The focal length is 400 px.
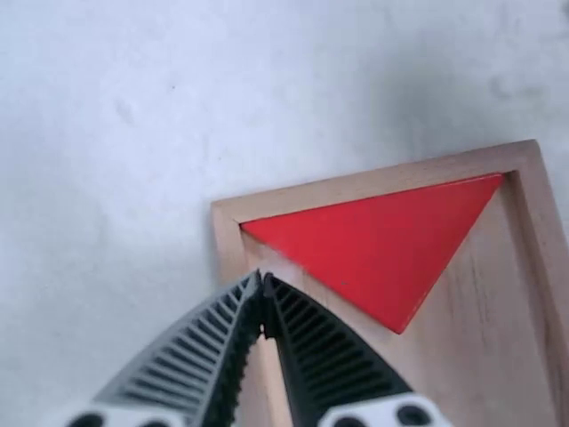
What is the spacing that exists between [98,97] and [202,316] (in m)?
0.110

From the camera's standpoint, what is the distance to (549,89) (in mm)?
156

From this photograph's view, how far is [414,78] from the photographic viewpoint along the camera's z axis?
0.159 m

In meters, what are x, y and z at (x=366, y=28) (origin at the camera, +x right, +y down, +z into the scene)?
(0.033, -0.075, 0.163)

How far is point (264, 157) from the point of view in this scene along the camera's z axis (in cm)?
15.9

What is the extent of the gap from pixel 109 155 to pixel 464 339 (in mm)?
153

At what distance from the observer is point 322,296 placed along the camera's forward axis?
15.0cm

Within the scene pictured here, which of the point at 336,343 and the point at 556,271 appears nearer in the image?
the point at 336,343

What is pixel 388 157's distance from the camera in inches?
6.15

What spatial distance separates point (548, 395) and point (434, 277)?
5.8 centimetres

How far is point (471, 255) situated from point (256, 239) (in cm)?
8.0

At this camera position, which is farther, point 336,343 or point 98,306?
point 98,306

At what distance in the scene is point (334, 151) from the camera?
15.8 cm

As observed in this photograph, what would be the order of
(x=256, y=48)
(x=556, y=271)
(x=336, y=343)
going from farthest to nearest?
(x=256, y=48)
(x=556, y=271)
(x=336, y=343)

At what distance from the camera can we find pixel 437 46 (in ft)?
0.526

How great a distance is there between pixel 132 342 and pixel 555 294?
0.155 m

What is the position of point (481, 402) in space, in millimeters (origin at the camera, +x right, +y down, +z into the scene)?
(70, 67, 143)

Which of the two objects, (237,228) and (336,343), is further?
(237,228)

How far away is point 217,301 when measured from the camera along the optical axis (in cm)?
11.2

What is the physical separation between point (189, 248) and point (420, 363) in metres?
0.096

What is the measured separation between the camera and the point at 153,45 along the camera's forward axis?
0.547ft

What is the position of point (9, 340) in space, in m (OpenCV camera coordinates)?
(-0.107, 0.049, 0.156)

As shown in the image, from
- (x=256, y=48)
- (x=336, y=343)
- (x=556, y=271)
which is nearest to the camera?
(x=336, y=343)
